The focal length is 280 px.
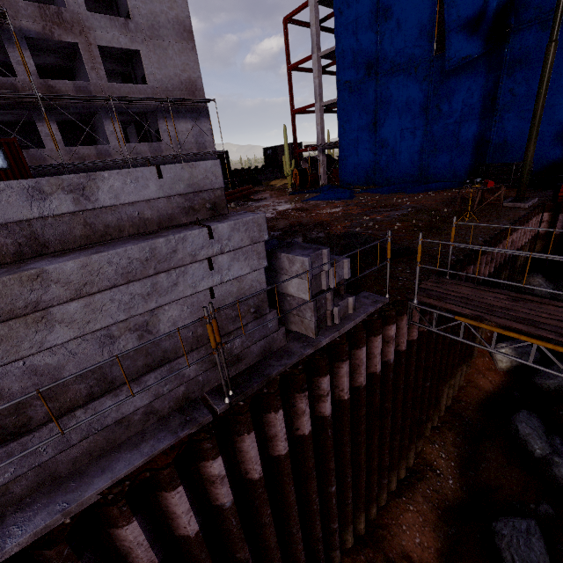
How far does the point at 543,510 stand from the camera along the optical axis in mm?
7258

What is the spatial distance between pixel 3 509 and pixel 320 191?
79.2 feet

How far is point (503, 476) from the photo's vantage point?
7.91 meters

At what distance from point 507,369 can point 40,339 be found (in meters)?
13.2

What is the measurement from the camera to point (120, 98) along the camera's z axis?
64.5ft

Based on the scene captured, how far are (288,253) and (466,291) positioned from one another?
12.9 ft

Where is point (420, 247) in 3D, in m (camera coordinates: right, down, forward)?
(2.57, -0.63, 5.23)

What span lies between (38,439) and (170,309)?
1.73 m

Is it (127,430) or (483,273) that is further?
(483,273)

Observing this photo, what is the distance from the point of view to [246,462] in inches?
155

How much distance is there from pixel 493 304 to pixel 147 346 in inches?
230

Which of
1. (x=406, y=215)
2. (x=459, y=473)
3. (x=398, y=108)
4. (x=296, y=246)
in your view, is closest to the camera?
(x=296, y=246)

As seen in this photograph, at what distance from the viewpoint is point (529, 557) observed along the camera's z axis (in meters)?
6.18

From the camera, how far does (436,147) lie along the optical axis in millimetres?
19703

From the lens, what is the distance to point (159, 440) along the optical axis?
3326mm

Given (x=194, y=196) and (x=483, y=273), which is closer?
(x=194, y=196)

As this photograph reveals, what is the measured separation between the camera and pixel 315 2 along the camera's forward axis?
2498 cm

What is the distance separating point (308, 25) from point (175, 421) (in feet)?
129

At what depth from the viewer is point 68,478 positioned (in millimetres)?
3021

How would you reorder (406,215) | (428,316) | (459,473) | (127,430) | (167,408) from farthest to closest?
1. (406,215)
2. (459,473)
3. (428,316)
4. (167,408)
5. (127,430)

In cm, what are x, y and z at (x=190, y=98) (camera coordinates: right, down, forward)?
(-728, -1459, 2250)

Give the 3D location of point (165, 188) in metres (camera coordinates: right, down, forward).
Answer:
(-1.48, -1.18, 3.59)
